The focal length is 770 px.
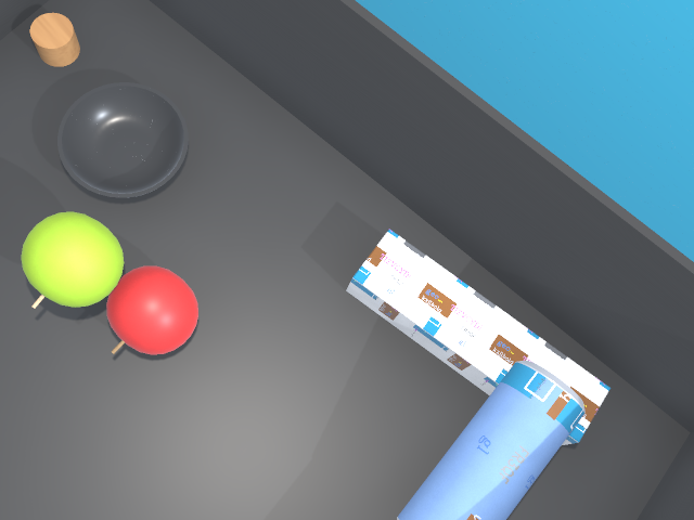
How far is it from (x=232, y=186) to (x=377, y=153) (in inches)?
4.43

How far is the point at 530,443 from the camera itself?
1.524ft

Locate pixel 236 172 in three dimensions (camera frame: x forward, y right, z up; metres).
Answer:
(0.580, -0.083, 0.066)

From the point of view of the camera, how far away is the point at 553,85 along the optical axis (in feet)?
3.43

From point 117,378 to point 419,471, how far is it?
0.712ft

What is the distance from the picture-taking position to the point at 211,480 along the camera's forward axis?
20.16 inches

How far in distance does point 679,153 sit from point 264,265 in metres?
0.65

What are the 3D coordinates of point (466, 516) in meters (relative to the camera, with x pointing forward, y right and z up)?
(0.457, 0.071, -0.153)

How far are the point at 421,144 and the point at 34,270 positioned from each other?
10.01 inches

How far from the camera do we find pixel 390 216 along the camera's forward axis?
58.6cm

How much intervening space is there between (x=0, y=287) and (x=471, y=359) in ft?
1.08

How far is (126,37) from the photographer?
0.60 m

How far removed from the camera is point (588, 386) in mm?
527

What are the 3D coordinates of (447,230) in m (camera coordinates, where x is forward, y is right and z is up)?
(0.575, 0.075, 0.022)

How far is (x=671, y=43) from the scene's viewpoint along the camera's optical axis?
2.824ft

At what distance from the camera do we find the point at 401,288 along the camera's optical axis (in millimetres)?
530

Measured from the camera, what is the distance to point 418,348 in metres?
0.56

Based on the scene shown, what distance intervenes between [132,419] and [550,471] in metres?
0.29
